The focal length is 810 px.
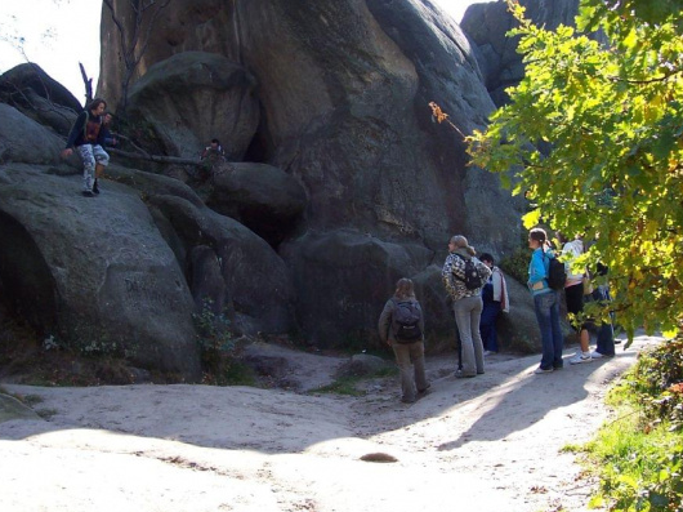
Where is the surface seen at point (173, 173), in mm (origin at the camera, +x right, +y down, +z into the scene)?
(-3944, -1935, 19043)

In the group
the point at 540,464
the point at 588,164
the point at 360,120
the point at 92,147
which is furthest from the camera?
the point at 360,120

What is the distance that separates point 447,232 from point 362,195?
6.56ft

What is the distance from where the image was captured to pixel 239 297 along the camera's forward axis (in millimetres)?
15586

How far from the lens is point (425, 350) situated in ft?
49.7

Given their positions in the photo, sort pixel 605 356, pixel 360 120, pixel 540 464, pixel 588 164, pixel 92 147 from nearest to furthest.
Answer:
pixel 588 164 → pixel 540 464 → pixel 605 356 → pixel 92 147 → pixel 360 120

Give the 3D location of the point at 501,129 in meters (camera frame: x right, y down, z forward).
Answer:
(0.80, -0.63, 4.03)

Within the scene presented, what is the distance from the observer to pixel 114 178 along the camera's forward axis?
50.4ft

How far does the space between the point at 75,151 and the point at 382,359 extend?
6427 mm

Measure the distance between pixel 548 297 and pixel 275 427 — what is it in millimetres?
3819

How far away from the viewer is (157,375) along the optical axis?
452 inches

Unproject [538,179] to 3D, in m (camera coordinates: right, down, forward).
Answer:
(0.96, -0.37, 3.94)

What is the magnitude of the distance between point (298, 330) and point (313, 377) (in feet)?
10.3

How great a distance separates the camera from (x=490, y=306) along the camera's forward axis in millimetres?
12702

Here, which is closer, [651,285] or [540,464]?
[651,285]

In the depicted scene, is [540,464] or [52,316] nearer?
[540,464]

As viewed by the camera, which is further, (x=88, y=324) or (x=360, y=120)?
(x=360, y=120)

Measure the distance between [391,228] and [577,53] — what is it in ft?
43.4

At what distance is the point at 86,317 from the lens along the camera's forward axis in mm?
11456

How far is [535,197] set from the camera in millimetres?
4162

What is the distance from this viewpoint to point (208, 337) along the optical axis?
12787 mm

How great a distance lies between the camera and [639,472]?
17.3 ft

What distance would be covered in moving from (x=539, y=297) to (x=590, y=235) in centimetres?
623
